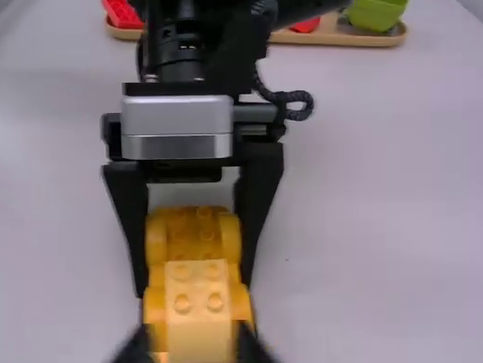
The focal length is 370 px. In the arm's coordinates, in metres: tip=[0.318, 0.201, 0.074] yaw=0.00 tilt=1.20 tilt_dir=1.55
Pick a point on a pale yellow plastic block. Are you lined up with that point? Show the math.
Pale yellow plastic block: pixel (197, 291)
Going straight down, the gripper lands: below the picture
Gap right in the picture ≈ 0.005 m
Gap up in the picture ≈ 0.057 m
Picture right, in the arm's axes = (cos(yaw), sin(yaw)) = (cos(0.00), sin(0.00)) = (1.000, 0.000)
Picture up, in the arm's axes = (-sin(yaw), cos(yaw)) = (0.000, 1.000)
Move = gap right × picture right + gap up × picture up = 0.005 × (1.000, 0.000) + 0.057 × (0.000, 1.000) = (0.005, 0.057) m
Target = tip + move = (0.318, 0.201) + (0.005, 0.057) = (0.323, 0.258) m
Length of the move = √(0.005² + 0.057²) = 0.057 m
Lined up (within 0.02 m)? 0.057 ≥ 0.02, so no
